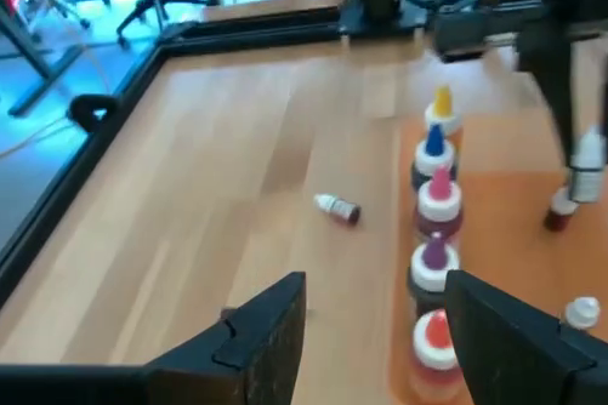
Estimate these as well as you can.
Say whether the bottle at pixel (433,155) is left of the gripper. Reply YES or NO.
NO.
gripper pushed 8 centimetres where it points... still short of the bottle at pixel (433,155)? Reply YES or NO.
YES.
